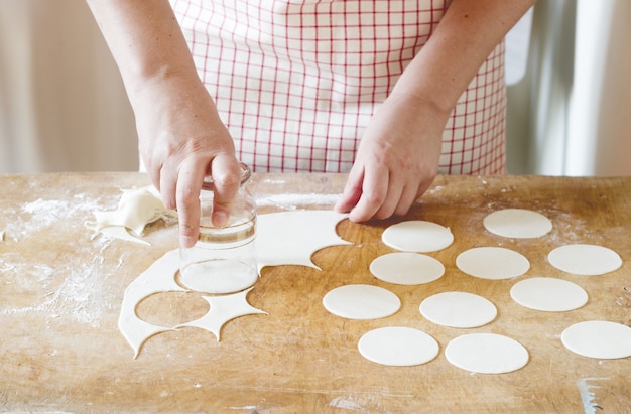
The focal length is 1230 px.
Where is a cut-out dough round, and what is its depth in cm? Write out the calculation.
Pixel: (398, 347)
Endpoints: (358, 345), (439, 349)
Apparent size = sqrt((439 - 358)^2 + (349 - 345)^2) = 81 px
Real size: about 7.5 cm
Depth = focal length * real size / apparent size = 1230 * 7.5 / 81 = 113.9 cm
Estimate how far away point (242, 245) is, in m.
1.260
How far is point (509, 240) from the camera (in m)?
1.334
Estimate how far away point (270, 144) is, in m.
1.532
